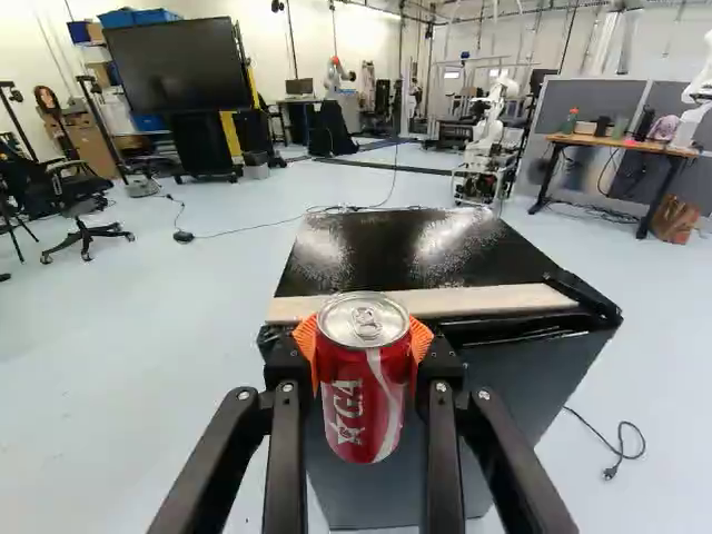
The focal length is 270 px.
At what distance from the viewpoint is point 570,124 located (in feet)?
7.984

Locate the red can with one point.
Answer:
(365,392)

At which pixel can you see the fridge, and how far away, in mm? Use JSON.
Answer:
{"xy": [388, 253], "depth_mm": 510}

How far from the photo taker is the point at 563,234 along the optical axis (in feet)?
7.755

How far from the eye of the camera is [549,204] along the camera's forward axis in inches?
118.90

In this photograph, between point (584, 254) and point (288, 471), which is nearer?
point (288, 471)

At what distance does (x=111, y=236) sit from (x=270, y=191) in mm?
1750

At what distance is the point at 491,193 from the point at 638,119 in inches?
52.09

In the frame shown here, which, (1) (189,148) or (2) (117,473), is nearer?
(2) (117,473)

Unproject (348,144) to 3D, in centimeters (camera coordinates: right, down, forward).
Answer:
(-38.9, -276.7, 541.0)

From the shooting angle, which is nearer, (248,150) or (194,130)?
(194,130)

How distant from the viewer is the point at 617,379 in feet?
3.791

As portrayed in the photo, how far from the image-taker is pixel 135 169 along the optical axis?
4025mm

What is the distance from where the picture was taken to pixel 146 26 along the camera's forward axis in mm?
2662

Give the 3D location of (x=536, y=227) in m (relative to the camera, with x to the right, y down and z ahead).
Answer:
(1.589, -0.491, 2.493)

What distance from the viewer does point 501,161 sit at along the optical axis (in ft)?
8.726

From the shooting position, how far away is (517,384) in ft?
1.279

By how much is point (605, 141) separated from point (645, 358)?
188.4 centimetres

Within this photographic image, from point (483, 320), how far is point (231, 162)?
4643 mm
